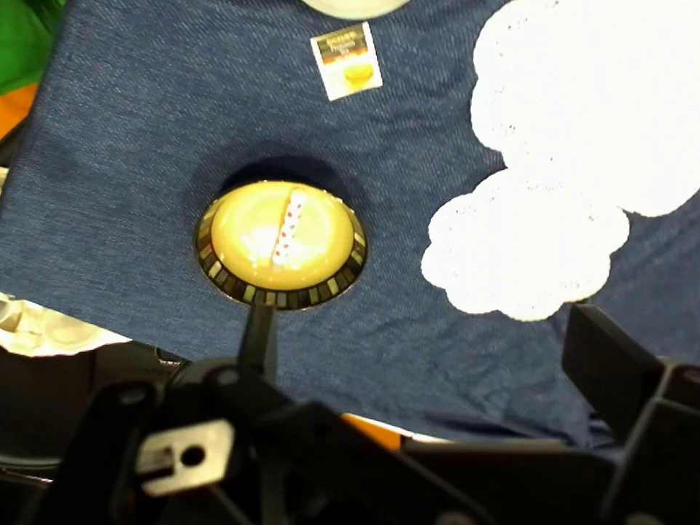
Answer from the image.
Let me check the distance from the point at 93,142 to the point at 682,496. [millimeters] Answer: Roughly 605 millimeters
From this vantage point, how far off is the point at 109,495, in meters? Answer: Roughly 0.080 meters
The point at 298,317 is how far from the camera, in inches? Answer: Roughly 30.1 inches
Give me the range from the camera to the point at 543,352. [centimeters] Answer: Roughly 85.2 centimeters
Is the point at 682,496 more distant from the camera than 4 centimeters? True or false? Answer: True
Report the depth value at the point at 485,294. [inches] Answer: Roughly 29.8 inches
